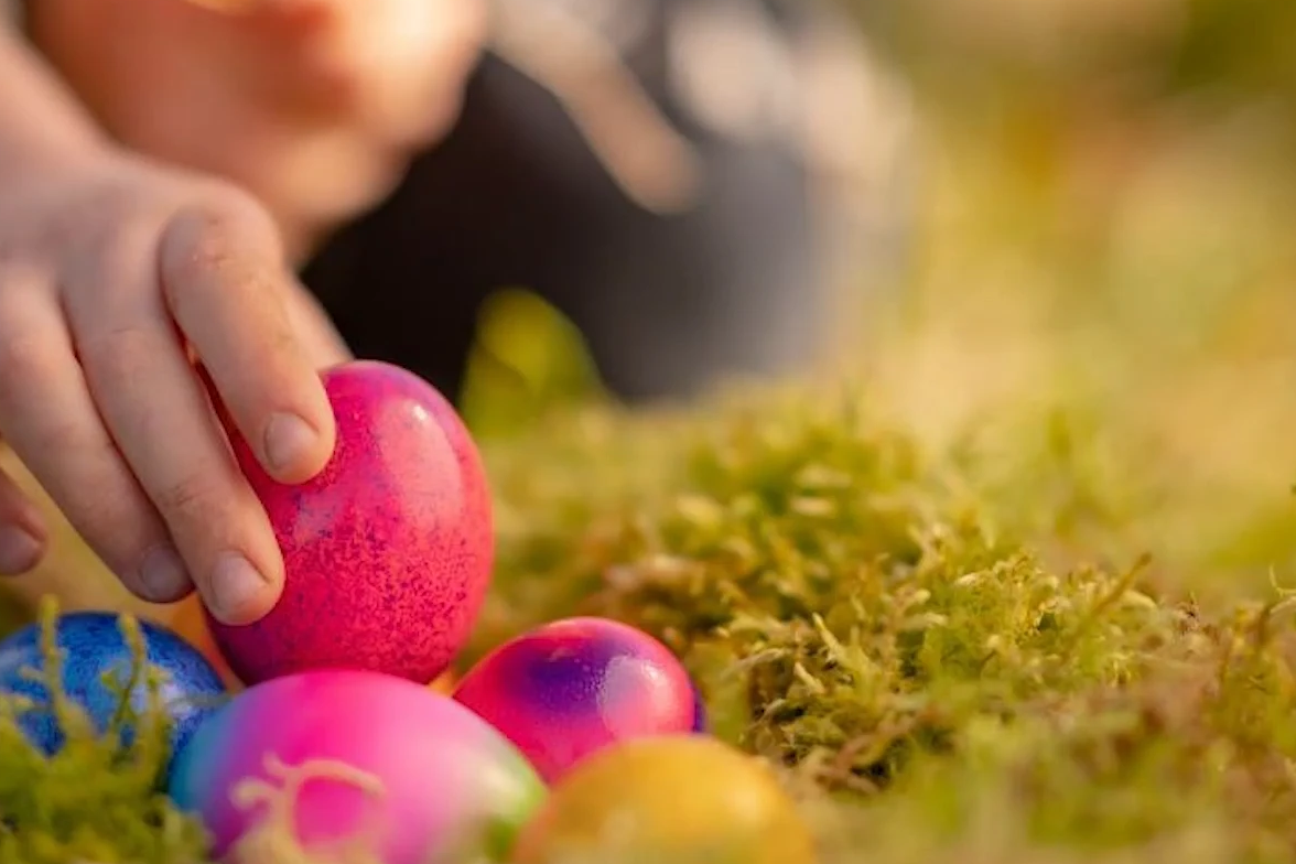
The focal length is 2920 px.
the colored easter egg near (355, 773) overall length (centimeters)	6
3D distance between the yellow easter egg near (672, 808) and the blue easter egg near (93, 679) (centimeters)	12
